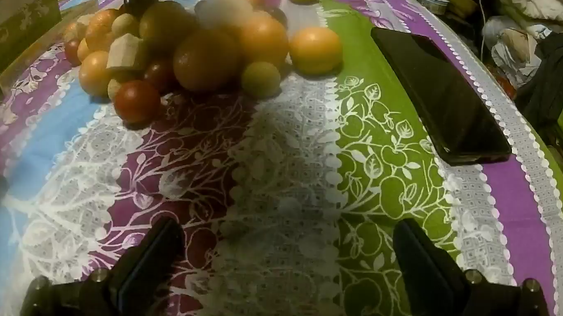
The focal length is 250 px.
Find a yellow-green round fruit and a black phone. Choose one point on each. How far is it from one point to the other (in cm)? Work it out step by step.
Yellow-green round fruit: pixel (261, 77), depth ≈ 14.9 cm
Black phone: pixel (465, 135), depth ≈ 13.6 cm
Offset across the image ≈ 13.9 cm
Depth offset = 14.9 − 13.6 = 1.3 cm
Total distance = √(offset across the image² + depth offset²) = √(13.9² + 1.3²) = 14.0 cm
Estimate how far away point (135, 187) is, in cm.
11.0
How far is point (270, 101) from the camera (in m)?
0.154
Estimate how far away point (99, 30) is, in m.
0.146
